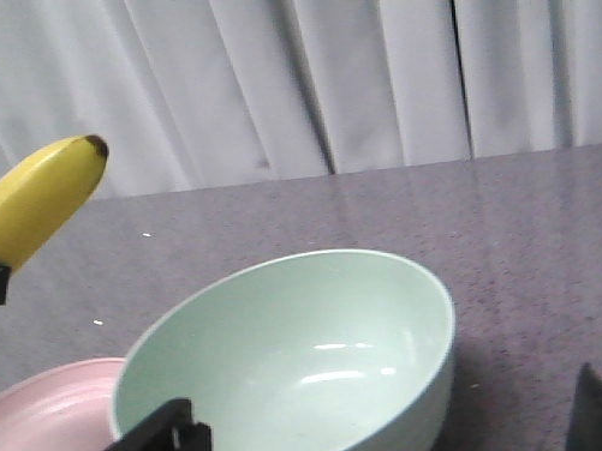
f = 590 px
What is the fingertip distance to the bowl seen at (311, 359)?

roughly 32.3 centimetres

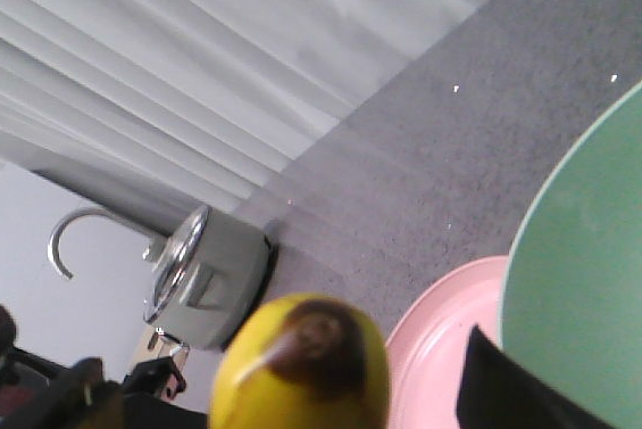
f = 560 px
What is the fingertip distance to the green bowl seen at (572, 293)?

roughly 20.4 centimetres

